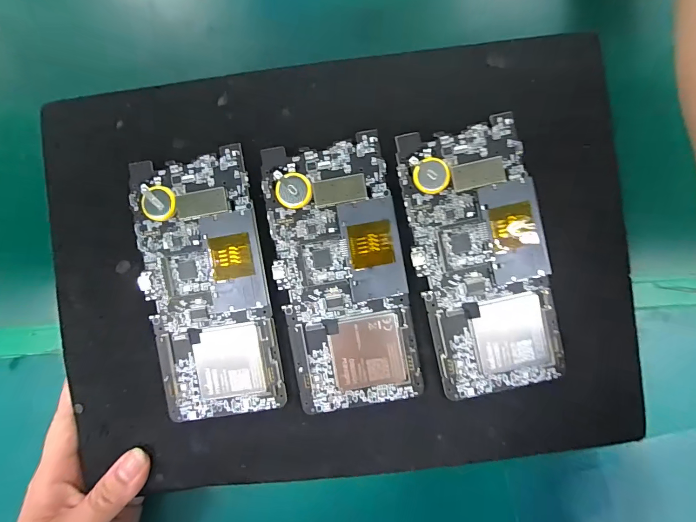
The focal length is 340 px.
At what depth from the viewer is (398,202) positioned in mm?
201

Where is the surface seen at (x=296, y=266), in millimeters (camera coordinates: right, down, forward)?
(-31, 3, 203)

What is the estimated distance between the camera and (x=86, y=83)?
15.09 inches

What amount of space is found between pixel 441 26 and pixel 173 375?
0.77 m

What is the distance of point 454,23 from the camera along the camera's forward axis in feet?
2.21

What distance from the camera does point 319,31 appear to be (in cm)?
66.5

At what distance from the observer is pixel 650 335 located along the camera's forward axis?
0.27 m

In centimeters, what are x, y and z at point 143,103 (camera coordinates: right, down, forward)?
(-12.4, -9.6, 20.9)

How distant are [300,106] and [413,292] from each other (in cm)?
13.2

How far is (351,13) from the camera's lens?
664 millimetres

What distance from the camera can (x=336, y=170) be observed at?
0.20 metres

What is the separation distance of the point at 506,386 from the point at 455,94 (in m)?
0.18

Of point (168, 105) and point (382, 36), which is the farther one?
point (382, 36)

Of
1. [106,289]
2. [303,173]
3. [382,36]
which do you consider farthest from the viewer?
[382,36]

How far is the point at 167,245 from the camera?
8.13 inches

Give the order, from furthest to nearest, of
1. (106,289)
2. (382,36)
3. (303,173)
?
(382,36) > (106,289) > (303,173)

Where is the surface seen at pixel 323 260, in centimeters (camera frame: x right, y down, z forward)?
(-1.4, 0.0, 20.3)

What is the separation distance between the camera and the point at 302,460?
20.9 centimetres

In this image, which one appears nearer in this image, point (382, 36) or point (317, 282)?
point (317, 282)

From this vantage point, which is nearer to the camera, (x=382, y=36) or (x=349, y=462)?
(x=349, y=462)

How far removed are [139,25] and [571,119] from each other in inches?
20.94

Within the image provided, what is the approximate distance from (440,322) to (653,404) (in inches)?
8.39

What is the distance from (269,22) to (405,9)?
10.49 inches
